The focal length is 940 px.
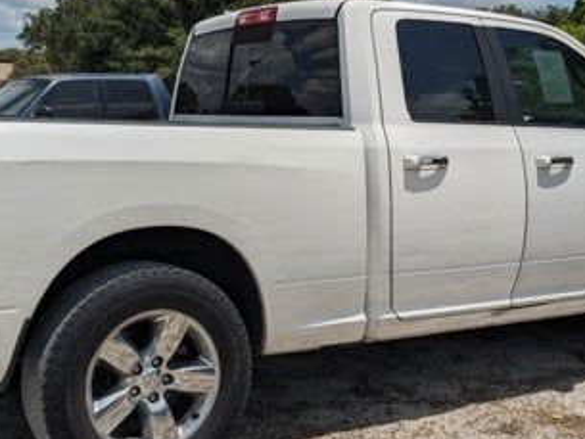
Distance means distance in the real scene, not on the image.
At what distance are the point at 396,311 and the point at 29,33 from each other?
2958 inches

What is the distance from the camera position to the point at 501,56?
185 inches

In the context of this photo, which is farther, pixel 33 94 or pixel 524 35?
pixel 33 94

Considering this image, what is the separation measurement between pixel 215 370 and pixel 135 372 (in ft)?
1.07

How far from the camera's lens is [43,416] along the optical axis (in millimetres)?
3330

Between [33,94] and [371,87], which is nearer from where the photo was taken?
[371,87]

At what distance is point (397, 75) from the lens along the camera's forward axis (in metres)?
4.27

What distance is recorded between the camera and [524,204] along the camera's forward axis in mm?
4555

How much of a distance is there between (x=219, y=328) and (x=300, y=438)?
36.5 inches

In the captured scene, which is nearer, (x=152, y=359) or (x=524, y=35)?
(x=152, y=359)

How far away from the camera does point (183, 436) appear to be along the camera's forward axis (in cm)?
368

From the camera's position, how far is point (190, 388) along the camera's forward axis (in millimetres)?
3674

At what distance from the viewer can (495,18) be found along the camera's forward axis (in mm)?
4757

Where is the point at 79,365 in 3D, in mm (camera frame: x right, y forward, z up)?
(-763, 3358, -521)

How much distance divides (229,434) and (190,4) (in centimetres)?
3005

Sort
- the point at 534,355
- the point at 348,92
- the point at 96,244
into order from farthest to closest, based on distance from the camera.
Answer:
1. the point at 534,355
2. the point at 348,92
3. the point at 96,244

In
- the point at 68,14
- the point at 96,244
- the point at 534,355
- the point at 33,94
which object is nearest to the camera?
the point at 96,244

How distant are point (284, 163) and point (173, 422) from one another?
43.9 inches

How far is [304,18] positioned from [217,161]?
3.67ft

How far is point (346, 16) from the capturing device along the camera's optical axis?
13.9 ft

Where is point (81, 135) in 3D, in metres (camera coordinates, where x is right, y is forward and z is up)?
(-0.77, 3.39, 0.31)

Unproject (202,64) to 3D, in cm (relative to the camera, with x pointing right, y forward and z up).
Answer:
(-50, 518, 86)

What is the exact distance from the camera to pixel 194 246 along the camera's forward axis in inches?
149
